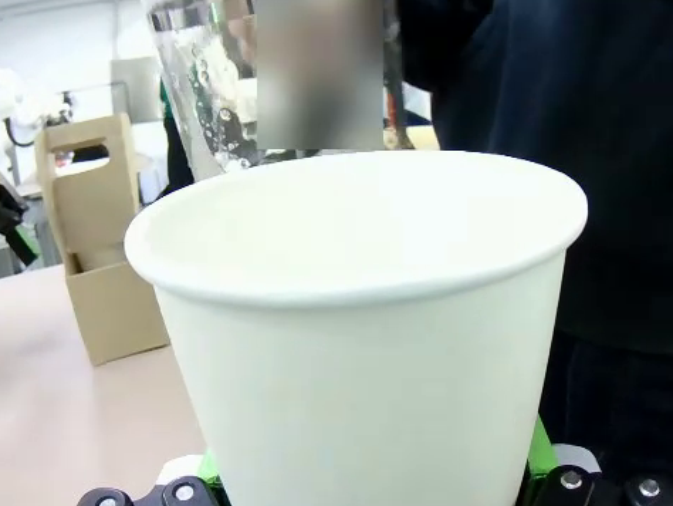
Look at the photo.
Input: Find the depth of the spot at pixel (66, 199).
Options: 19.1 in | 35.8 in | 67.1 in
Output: 19.1 in
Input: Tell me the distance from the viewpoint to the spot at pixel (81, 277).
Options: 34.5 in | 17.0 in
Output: 17.0 in
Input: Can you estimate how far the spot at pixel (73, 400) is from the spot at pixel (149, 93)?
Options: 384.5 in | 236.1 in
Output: 236.1 in
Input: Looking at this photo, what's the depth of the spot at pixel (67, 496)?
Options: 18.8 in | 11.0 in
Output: 11.0 in
